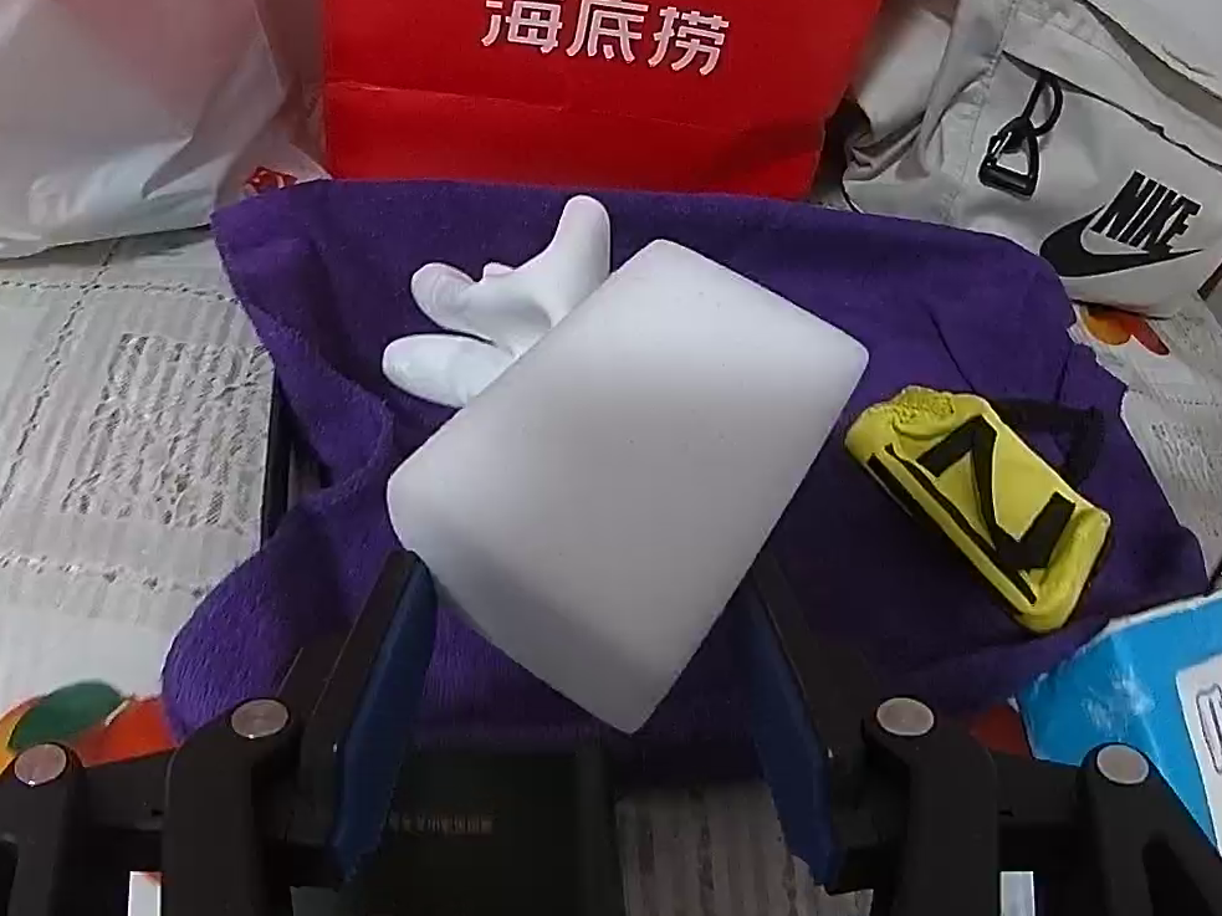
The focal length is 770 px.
A scanner reads this picture one horizontal line at a time, beginning with the bottom line. Which of the white sponge block at column 594, row 503 or the blue tissue pack at column 1175, row 684 does it reach first?
=> the blue tissue pack
If the image were flipped vertically, which would be further left, the white sponge block at column 594, row 503 or the blue tissue pack at column 1175, row 684?
=> the white sponge block
From which side should air be blown at the blue tissue pack at column 1175, row 684 to move it toward the photo's middle, left or right?
=> right
Suppose the image is rotated 180 degrees. Which of the blue tissue pack at column 1175, row 684 or the white sponge block at column 594, row 503 would end up nearer the bottom edge?
=> the white sponge block
